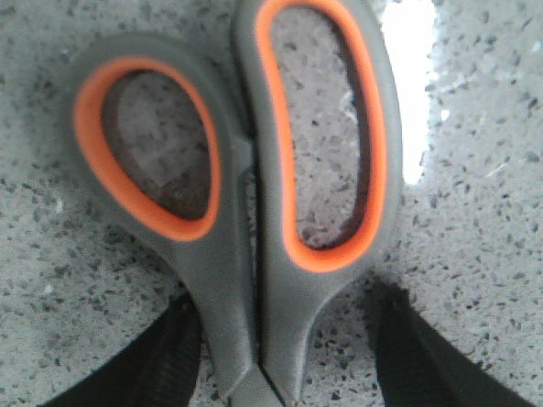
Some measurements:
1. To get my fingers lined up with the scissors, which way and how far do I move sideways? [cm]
Left by 0.9 cm.
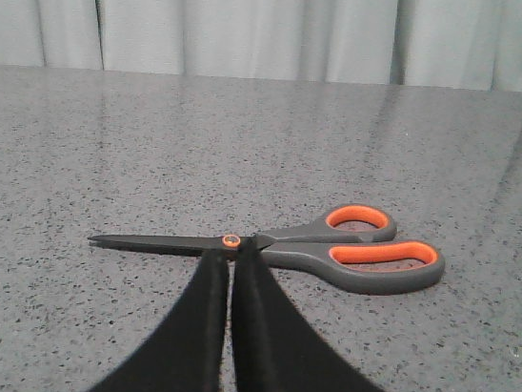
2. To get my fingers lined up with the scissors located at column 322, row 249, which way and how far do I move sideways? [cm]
Right by 5.3 cm.
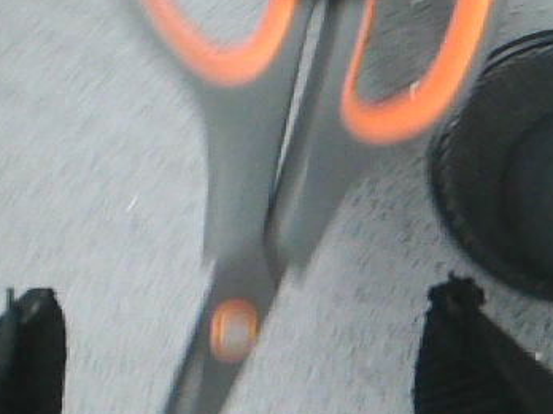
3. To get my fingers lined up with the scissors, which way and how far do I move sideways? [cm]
Right by 0.8 cm.
